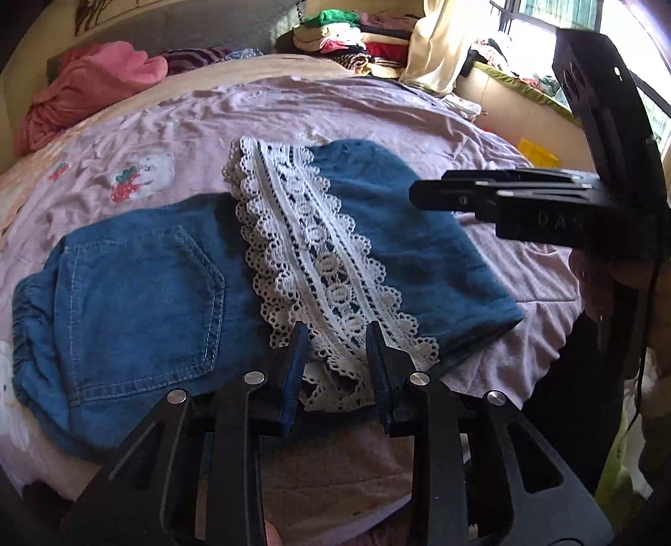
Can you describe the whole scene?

A folded blue denim garment with a band of white lace lies on a bed with a pale pinkish sheet. Open black gripper jaws reach in from the bottom, and another black gripper device is held by a hand on the right. Behind the bed are a stack of folded clothes, a crumpled pink cloth and a bright window.

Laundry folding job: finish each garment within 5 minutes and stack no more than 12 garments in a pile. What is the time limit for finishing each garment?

5 minutes

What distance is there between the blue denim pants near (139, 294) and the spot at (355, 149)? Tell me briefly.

I'd say 21.5 centimeters.

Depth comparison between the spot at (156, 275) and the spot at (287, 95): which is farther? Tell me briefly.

The spot at (287, 95) is more distant.

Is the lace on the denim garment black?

No, the lace is white.

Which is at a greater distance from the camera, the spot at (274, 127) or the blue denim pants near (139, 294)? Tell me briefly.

The spot at (274, 127) sits farther back.

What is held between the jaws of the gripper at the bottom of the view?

Nothing is held; the jaws are open over the denim and lace.

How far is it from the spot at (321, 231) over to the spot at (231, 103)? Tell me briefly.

That's roughly 39.3 centimeters.

